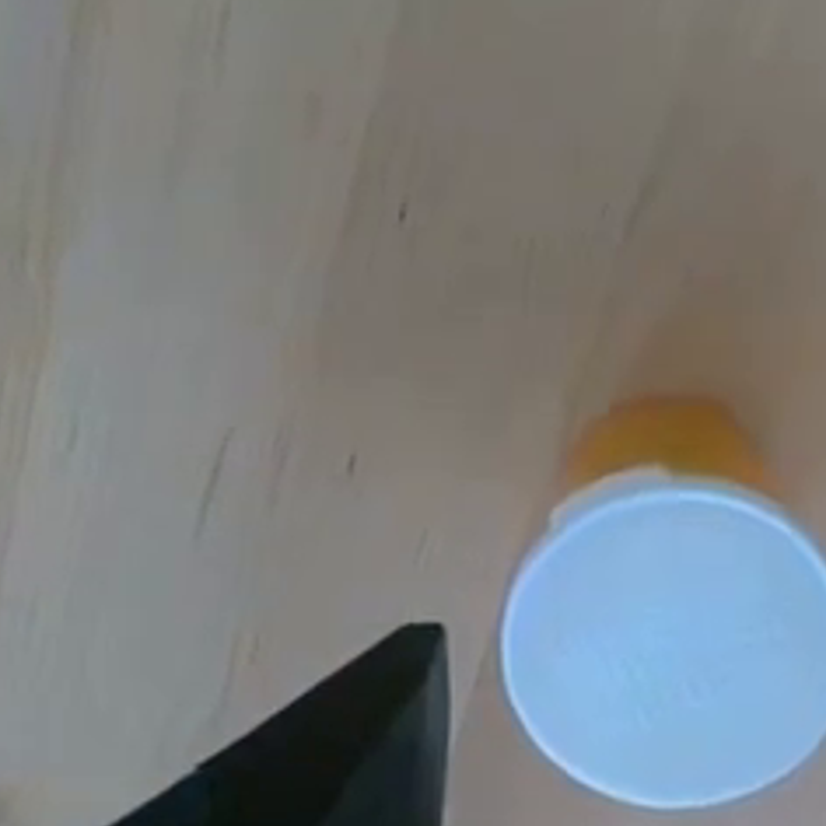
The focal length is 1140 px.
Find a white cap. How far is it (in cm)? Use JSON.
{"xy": [680, 624], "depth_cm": 14.4}
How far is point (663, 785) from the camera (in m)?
0.15
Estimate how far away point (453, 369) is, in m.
0.20
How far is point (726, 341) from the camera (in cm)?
19.8
